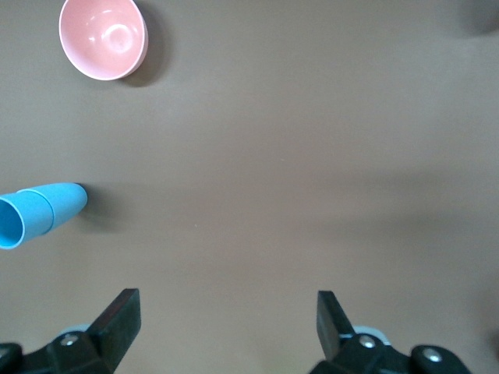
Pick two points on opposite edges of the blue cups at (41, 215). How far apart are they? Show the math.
Physical span ≈ 7.5 cm
Edges: (34, 187), (46, 233)
Span in pixels = √((46 - 34)² + (233 - 187)²) = 48 px
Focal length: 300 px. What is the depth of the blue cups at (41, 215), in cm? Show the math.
Depth = focal length × physical span / span in pixels = 300 × 7.5 / 48 = 46.9 cm
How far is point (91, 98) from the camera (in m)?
0.532
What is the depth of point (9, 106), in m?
0.549
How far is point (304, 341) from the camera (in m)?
0.607
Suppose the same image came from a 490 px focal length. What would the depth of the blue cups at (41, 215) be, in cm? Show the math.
Depth = focal length × physical span / span in pixels = 490 × 7.5 / 48 = 76.6 cm
